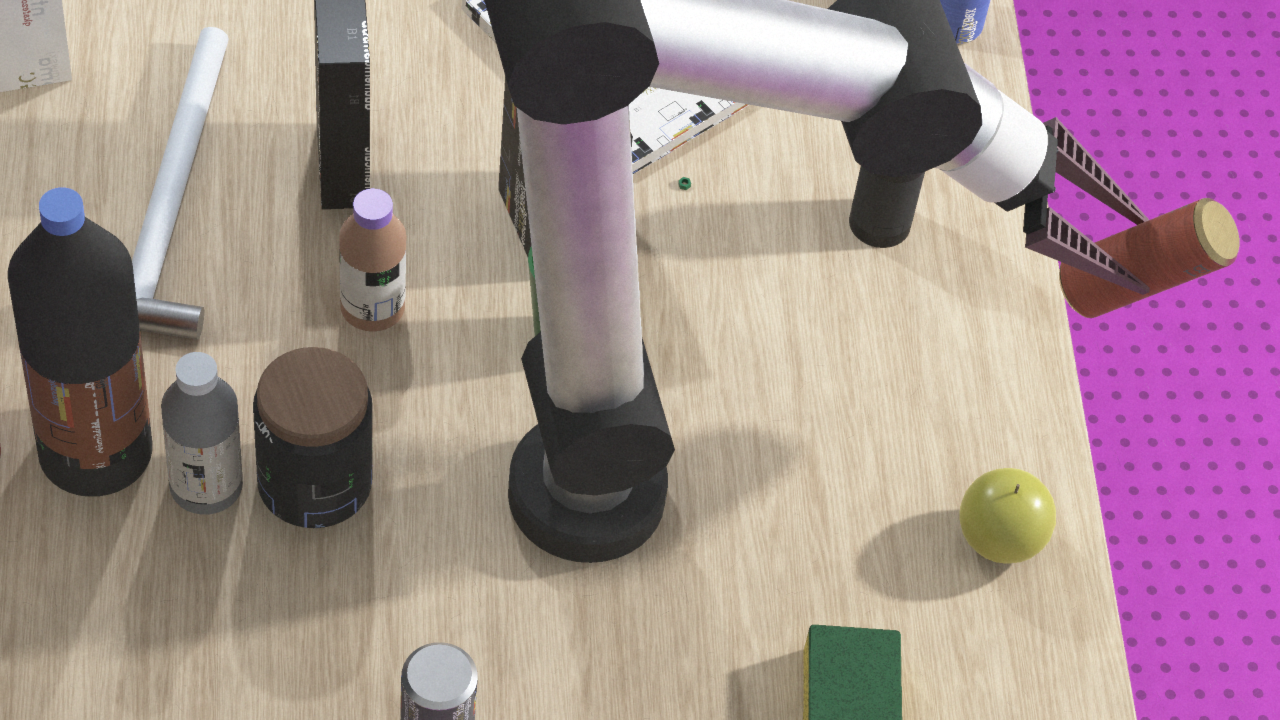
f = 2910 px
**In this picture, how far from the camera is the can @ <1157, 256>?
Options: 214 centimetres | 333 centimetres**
214 centimetres

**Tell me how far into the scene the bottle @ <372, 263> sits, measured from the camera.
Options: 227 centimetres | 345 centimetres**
227 centimetres

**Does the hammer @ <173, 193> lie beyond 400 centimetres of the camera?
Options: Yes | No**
No

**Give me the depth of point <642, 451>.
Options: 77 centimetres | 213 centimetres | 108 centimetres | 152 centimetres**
213 centimetres

